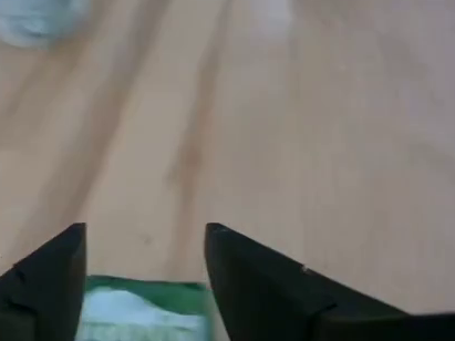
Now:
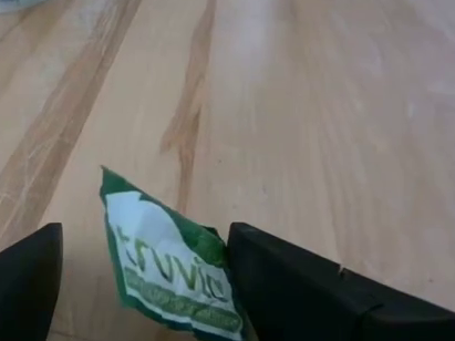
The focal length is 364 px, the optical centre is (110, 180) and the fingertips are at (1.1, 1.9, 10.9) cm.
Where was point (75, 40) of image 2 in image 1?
[98, 75]
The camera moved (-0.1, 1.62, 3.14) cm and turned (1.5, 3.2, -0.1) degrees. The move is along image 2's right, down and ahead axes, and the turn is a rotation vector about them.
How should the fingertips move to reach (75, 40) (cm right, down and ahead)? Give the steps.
Same point in image 1: (98, 75)
Lens distortion: small
Without the rotation = (98, 75) rotated by (-1.5, -3.2, 0.1) degrees = (78, 85)
Parallax in y = 85 - 40 = 45 px
Pixels from centre = 85 - 180 = -95 px
Depth = (focal length × move down - pixels from centre × move ahead) / parallax = (364 × 1.62 - (-95) × 3.14) / 45 = (589.68 - (-298.3)) / 45 = 887.98 / 45 = 19.7 cm
Right of the camera = (x - centre x) × depth / focal length = (75 - 110) × 19.7 / 364 = -1.9 cm
Down from the camera = (y - centre y) × depth / focal length = (40 - 180) × 19.7 / 364 = -7.6 cm
From the fingertips = (right, down, depth) - fingertips = (-1.9, -7.6, 19.7) - (1.1, 1.9, 10.9) = (-3.0, -9.5, 8.8) cm
If I closed now, would that point be between the fingertips? no
